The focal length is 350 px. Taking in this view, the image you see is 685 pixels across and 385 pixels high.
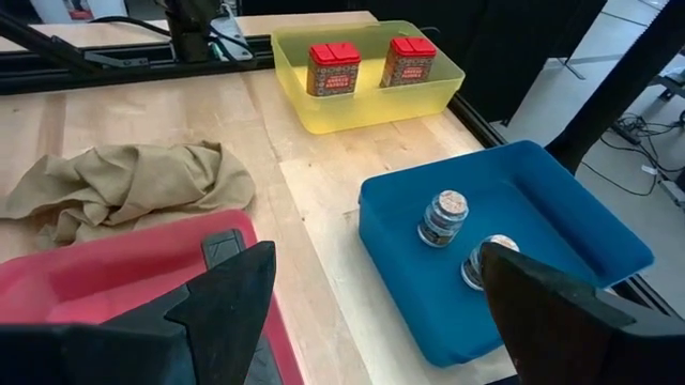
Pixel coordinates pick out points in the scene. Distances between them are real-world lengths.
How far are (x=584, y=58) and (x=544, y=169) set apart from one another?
296.9 cm

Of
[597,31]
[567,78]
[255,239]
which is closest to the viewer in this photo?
[255,239]

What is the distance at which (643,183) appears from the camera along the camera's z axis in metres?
1.802

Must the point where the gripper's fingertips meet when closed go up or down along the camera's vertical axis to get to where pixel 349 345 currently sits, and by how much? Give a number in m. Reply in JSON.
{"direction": "down", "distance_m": 0.118}

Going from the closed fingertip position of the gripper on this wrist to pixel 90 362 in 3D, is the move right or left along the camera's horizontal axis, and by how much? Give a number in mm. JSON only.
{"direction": "left", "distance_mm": 39}

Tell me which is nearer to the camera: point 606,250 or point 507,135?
point 606,250

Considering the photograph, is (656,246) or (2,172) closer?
(2,172)

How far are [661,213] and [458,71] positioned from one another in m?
1.831

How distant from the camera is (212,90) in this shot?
51.1 cm

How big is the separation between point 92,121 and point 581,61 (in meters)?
3.205

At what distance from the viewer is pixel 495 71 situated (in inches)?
61.75

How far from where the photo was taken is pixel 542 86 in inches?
90.20

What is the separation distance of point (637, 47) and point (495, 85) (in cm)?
52.3

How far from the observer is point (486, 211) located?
434mm

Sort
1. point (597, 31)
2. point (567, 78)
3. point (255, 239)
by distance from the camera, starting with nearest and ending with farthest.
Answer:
point (255, 239) < point (567, 78) < point (597, 31)

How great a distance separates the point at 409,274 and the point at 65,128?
0.447 m

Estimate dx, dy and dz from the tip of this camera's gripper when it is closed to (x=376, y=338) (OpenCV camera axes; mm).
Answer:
(20, 114, 207)

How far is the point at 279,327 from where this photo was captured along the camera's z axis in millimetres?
252

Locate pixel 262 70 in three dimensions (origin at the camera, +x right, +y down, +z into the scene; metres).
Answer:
(-0.131, -0.203, 0.560)

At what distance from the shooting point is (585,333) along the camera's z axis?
0.064 metres

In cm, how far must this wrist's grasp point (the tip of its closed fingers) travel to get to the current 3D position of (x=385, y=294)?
25.2

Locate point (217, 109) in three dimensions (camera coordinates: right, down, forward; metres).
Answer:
(-0.177, -0.120, 0.485)

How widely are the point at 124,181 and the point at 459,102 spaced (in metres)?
0.471

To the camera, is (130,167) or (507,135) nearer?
(130,167)

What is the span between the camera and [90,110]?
1.472 feet

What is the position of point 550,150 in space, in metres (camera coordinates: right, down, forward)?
(0.998, -0.213, 1.649)

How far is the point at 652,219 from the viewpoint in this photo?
5.375 feet
